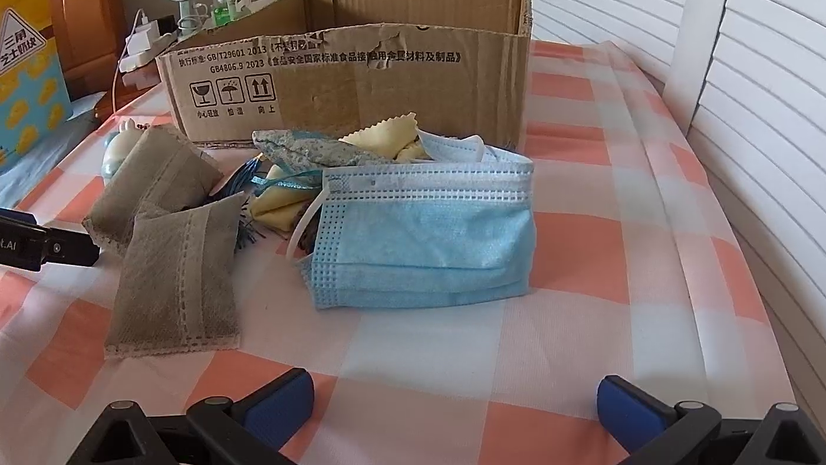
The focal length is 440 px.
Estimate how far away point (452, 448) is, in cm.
13.5
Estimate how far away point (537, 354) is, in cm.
16.2
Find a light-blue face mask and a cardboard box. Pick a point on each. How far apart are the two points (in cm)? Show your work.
Light-blue face mask: at (443, 233), depth ~ 16.5 cm
Cardboard box: at (335, 63), depth ~ 22.9 cm
Offset in the image plane ~ 12.6 cm
Depth offset = 22.9 - 16.5 = 6.4 cm
Total distance = sqrt(offset in the image plane**2 + depth offset**2) = sqrt(12.6**2 + 6.4**2) = 14.1 cm
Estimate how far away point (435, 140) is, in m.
0.197
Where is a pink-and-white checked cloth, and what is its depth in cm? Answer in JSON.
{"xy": [479, 399], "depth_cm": 14.9}
